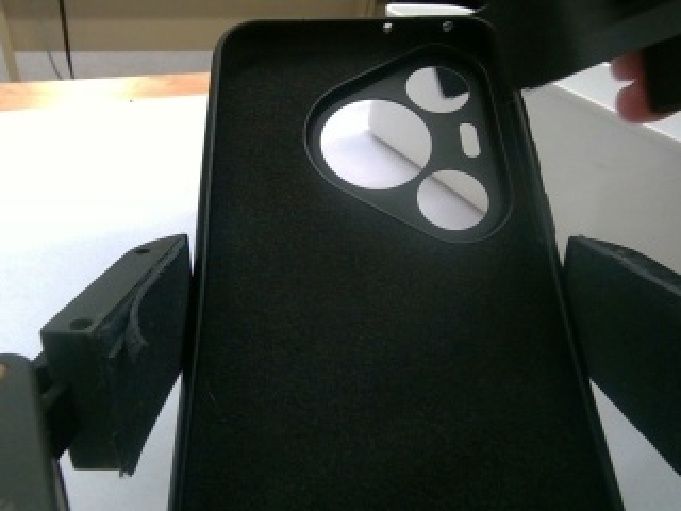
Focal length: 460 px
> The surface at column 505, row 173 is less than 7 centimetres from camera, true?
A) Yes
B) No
B
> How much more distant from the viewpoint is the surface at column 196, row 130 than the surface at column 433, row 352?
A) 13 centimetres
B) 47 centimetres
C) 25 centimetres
C
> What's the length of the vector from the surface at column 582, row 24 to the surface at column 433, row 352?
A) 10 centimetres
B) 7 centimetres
B
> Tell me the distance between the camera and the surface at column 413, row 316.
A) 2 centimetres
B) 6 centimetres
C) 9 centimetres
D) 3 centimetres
C
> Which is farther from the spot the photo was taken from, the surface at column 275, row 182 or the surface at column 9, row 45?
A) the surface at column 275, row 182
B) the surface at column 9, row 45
B
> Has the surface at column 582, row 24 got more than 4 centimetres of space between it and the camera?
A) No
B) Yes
B
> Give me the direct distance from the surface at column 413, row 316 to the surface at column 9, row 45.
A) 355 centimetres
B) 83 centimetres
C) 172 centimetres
C
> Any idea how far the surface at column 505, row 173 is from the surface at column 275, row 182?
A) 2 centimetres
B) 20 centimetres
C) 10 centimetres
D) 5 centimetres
D
